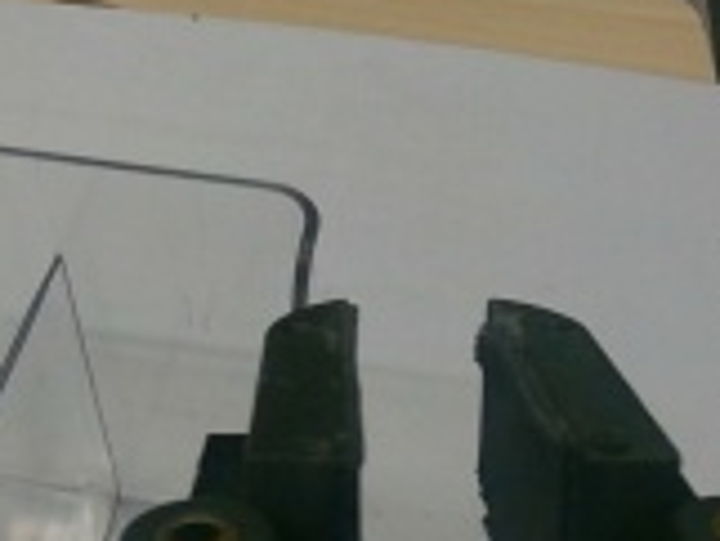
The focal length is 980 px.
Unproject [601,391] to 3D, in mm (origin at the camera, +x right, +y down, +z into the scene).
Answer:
(21, 11, 85)

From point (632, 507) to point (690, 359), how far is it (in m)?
0.20

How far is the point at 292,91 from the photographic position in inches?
12.73

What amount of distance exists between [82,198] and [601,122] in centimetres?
21.4

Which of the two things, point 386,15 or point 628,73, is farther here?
point 386,15

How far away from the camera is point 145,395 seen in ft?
0.64

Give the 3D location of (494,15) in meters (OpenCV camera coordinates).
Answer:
(0.054, -0.103, 0.401)

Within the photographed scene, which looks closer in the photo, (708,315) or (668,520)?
(668,520)

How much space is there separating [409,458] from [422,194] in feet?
0.30

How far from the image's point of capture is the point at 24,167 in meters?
0.15

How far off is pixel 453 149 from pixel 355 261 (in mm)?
58

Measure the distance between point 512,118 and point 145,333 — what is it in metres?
0.18

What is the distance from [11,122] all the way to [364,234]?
0.389ft

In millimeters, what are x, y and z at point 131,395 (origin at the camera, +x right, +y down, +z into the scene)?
(-47, 26, 196)

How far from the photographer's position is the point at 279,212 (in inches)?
5.80

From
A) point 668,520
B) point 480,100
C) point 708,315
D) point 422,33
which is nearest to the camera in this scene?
point 668,520

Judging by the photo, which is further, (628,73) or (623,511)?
(628,73)

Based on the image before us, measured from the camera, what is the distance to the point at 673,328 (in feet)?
0.88

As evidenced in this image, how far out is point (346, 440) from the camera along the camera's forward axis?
0.08 meters

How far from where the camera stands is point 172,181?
0.479ft

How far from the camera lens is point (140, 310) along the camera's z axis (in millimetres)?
173

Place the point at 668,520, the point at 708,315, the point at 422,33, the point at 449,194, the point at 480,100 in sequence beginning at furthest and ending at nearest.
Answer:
the point at 422,33 > the point at 480,100 > the point at 449,194 > the point at 708,315 > the point at 668,520

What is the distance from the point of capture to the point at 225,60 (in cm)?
33.2
